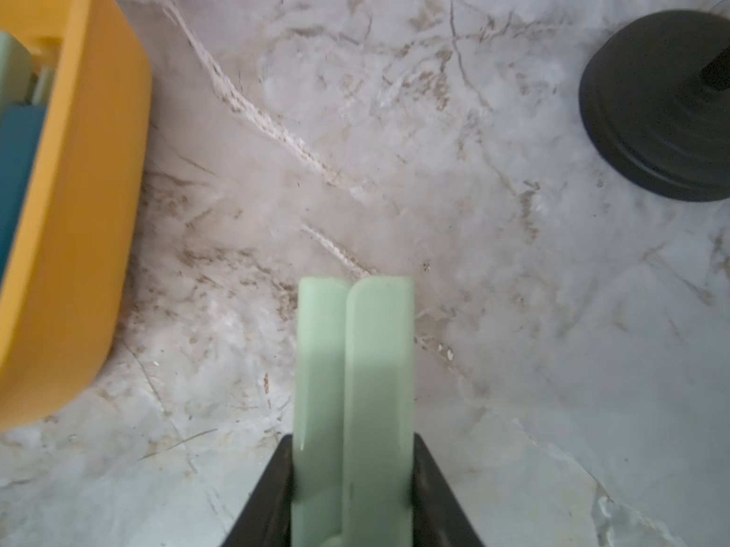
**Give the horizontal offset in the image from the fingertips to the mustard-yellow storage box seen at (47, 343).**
Left by 11.9 centimetres.

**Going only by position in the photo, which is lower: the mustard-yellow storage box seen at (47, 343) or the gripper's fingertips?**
The gripper's fingertips.

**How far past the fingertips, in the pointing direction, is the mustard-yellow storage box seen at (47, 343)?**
3.4 centimetres.

